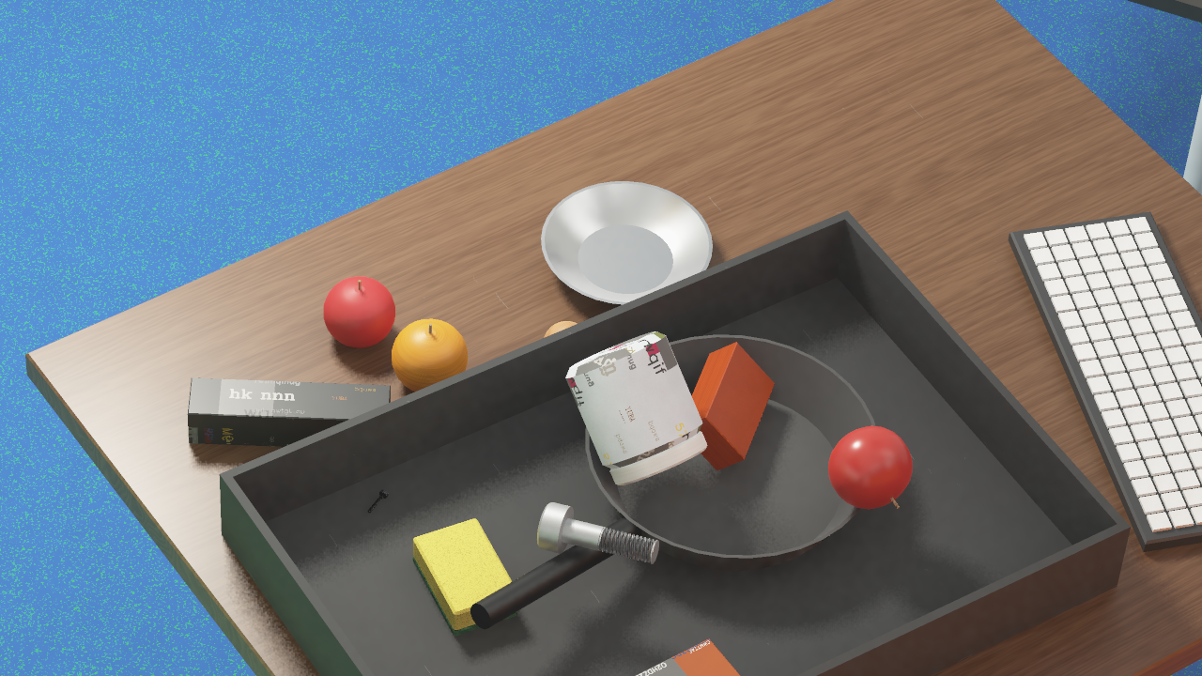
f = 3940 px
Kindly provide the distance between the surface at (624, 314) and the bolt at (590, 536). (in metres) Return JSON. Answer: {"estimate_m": 0.25}
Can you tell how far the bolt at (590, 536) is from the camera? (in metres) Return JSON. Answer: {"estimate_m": 3.07}
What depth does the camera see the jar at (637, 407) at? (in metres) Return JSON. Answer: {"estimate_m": 3.11}
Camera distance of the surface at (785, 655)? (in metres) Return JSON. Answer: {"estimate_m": 3.10}
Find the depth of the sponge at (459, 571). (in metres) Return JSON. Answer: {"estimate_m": 3.10}
